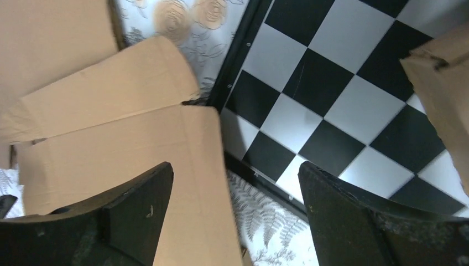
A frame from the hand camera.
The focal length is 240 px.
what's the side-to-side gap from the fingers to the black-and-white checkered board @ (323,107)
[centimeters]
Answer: I'd say 6.2cm to the right.
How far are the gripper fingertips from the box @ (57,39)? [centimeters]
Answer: About 26.1cm.
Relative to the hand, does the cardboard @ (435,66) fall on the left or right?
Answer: Looks like right.
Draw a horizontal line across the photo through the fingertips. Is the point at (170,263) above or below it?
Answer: The point at (170,263) appears below the fingertips in the photo.
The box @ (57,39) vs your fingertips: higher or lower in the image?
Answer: In the image, the box @ (57,39) appears higher than the fingertips.
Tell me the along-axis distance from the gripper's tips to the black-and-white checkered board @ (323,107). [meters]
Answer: About 0.042m.
